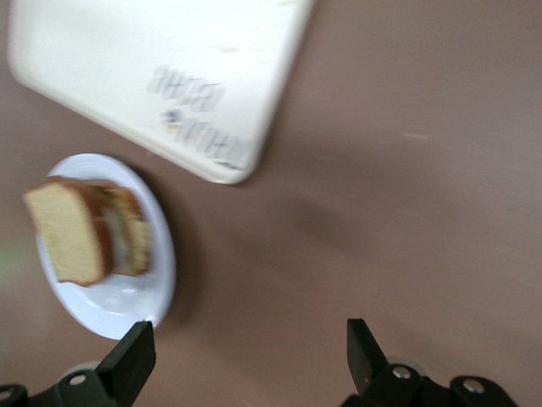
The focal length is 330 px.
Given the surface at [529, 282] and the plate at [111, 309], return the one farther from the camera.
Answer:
The plate at [111, 309]
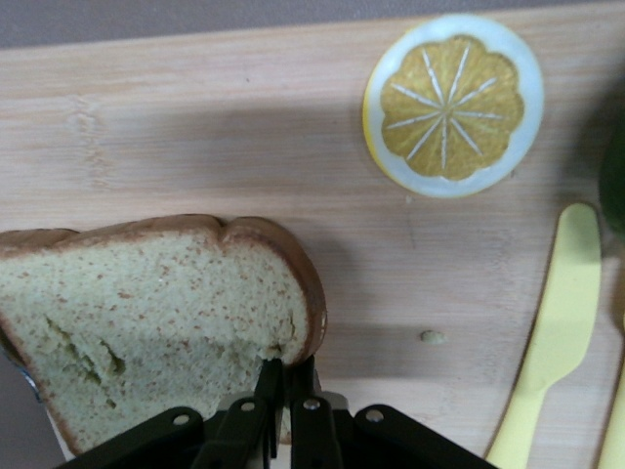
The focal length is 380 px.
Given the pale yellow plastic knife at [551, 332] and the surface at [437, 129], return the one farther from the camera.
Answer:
The pale yellow plastic knife at [551, 332]
